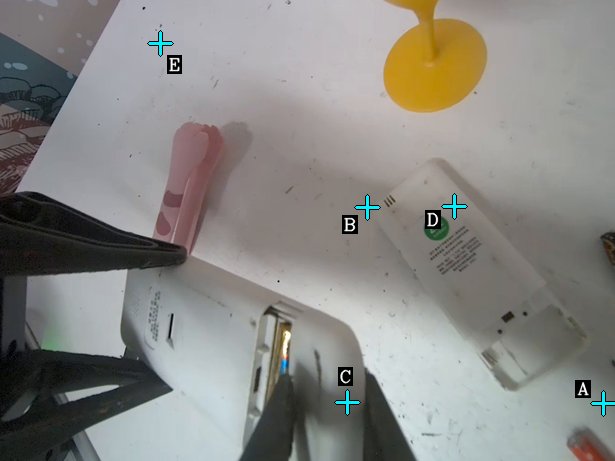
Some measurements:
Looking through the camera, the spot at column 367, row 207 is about 22.7 centimeters away.
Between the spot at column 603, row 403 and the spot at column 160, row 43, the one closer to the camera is the spot at column 603, row 403.
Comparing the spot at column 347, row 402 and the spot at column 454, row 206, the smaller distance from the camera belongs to the spot at column 347, row 402.
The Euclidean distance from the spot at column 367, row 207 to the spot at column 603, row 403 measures 16.4 centimeters.
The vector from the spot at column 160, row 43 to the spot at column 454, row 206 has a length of 41.0 centimeters.
